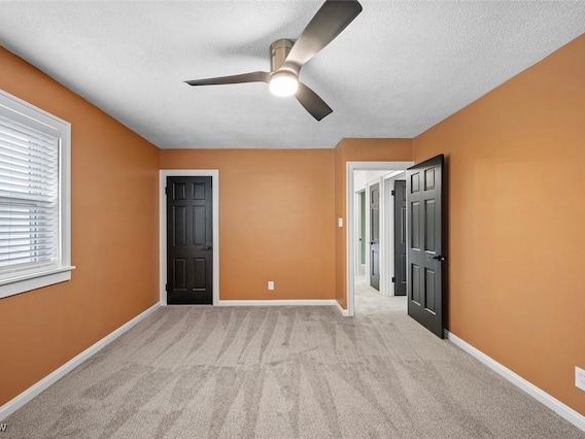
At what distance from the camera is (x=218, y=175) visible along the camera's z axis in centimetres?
448

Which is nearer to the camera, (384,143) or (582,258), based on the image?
(582,258)

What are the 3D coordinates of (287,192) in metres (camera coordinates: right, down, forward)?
(-0.09, -0.44, 4.56)

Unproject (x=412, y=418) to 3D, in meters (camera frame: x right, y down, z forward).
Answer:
(0.79, 1.33, 1.95)

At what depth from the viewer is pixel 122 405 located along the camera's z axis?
78.5 inches

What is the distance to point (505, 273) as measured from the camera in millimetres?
2524

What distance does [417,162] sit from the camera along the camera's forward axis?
4.03 meters

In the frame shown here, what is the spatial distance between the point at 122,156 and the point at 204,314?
7.73 ft

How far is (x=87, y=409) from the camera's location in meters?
1.94

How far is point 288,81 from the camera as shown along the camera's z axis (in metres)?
1.79

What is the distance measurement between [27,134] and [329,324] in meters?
3.56

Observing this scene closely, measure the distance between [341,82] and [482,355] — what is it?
2.78 meters

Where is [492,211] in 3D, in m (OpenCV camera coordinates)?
(1.79, -0.07, 2.66)

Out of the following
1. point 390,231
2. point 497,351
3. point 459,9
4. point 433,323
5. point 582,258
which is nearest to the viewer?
point 459,9

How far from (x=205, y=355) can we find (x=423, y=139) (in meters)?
3.68

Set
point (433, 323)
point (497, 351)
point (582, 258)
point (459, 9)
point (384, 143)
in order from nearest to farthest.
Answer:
1. point (459, 9)
2. point (582, 258)
3. point (497, 351)
4. point (433, 323)
5. point (384, 143)

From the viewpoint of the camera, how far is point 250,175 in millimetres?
4523

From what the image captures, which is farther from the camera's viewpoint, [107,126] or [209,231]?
[209,231]

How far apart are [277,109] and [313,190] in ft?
5.92

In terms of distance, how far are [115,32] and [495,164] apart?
3083 mm

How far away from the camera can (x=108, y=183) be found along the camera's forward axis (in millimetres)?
3023

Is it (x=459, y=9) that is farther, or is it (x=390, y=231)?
(x=390, y=231)

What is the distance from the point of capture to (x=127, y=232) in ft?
11.2
